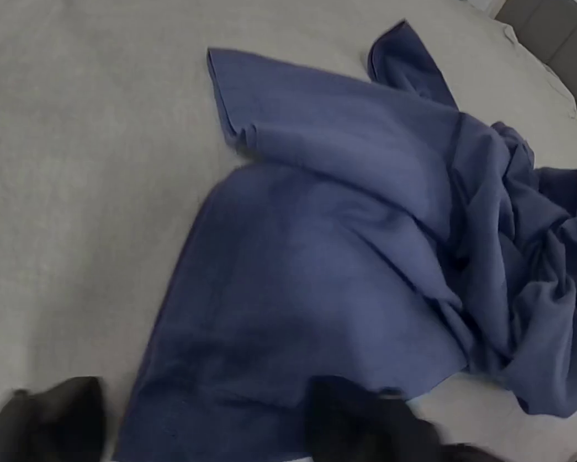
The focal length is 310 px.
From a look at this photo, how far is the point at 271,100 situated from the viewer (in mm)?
180

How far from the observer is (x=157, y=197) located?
130 millimetres

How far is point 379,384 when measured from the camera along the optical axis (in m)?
0.137

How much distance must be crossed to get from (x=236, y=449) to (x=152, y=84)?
19.0 centimetres

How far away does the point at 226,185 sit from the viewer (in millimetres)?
142

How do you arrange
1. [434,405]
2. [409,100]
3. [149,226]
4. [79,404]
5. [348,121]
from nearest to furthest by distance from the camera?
[79,404], [149,226], [434,405], [348,121], [409,100]

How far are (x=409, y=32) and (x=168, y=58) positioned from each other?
193 millimetres

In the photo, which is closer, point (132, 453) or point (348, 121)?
point (132, 453)

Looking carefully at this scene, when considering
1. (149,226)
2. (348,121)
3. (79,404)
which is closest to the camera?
(79,404)

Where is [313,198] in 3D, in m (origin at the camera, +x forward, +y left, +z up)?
(0.155, -0.013, 0.016)

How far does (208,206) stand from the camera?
136 mm

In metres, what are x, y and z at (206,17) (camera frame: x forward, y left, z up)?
(0.209, 0.055, 0.173)

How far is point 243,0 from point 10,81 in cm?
21.2

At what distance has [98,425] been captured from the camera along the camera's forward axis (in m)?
0.081

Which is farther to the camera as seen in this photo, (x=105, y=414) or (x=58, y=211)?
(x=58, y=211)

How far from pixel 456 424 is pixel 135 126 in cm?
24.1

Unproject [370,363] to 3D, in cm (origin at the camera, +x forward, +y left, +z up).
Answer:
(13.8, -4.1, -6.1)

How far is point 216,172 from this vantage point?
5.77 inches

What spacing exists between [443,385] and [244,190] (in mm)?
151

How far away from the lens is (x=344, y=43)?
0.255m

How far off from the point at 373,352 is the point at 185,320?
0.088 m

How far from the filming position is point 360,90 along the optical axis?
20.7 centimetres
